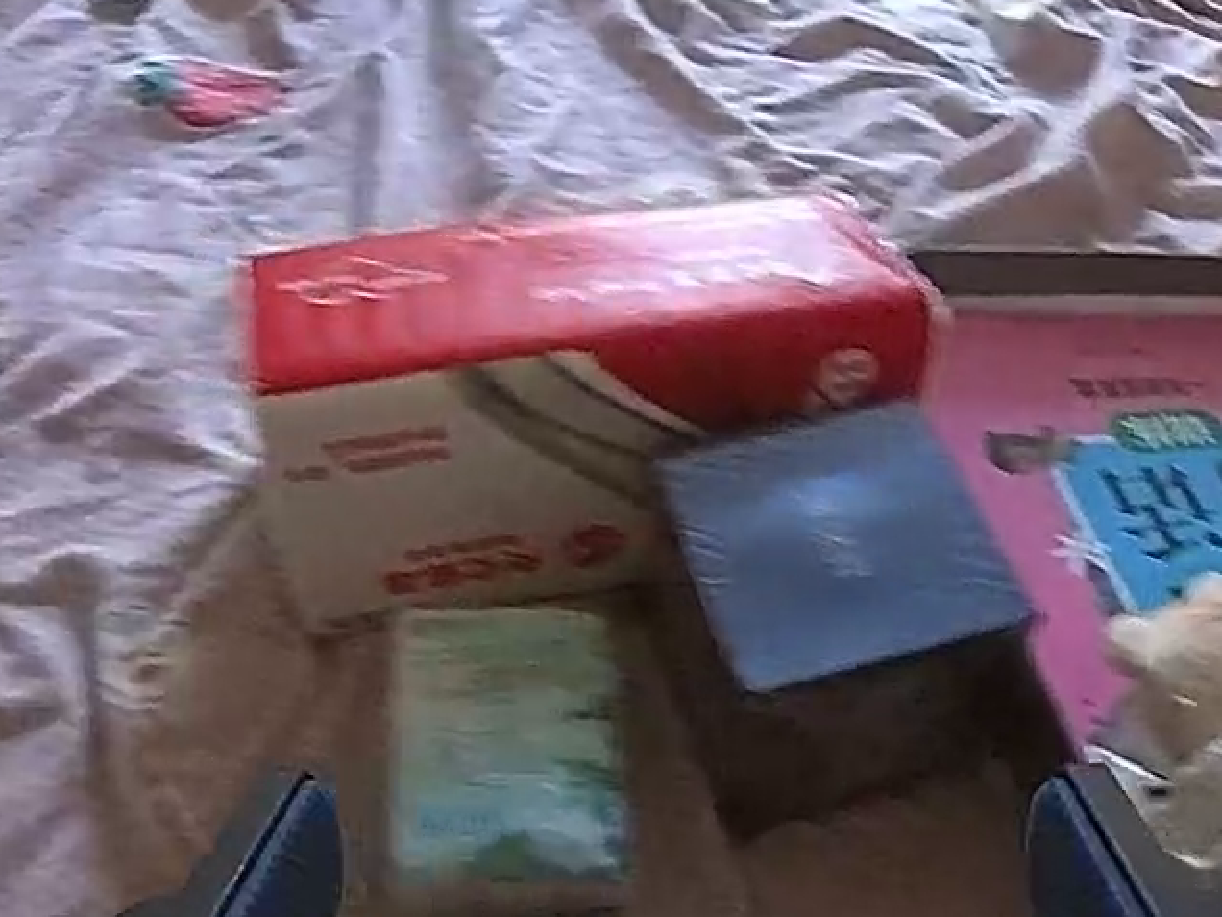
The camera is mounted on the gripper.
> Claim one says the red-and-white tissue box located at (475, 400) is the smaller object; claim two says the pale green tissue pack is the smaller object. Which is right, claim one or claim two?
Claim two.
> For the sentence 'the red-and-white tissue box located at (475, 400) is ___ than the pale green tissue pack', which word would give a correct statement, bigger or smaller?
Bigger.
